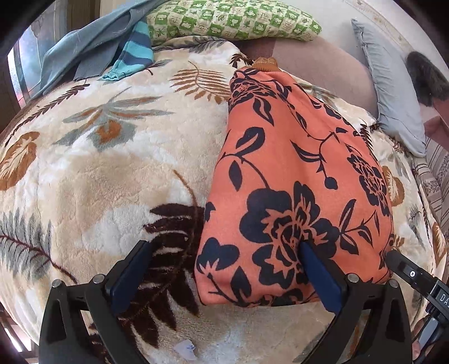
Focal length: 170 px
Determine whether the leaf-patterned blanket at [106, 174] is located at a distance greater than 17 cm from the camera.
no

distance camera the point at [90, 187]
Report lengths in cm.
10.8 cm

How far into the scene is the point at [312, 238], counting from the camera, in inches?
4.0 in

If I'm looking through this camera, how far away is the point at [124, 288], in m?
0.067 m

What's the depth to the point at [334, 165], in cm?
12.1 cm

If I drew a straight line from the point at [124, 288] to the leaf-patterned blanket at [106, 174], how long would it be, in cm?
9.4 cm

